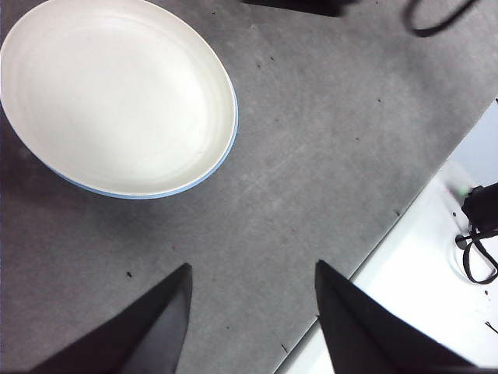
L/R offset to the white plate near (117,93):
Left by 130 mm
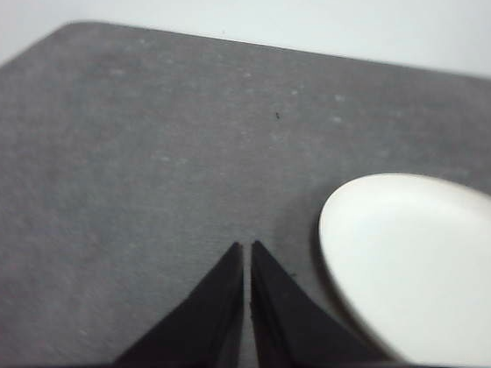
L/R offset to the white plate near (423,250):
Right by 136 mm
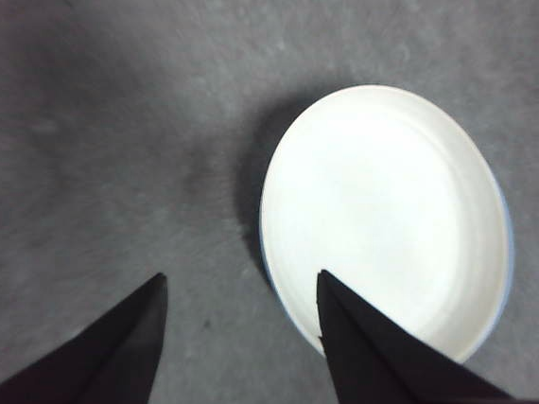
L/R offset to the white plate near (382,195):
Right by 106 mm
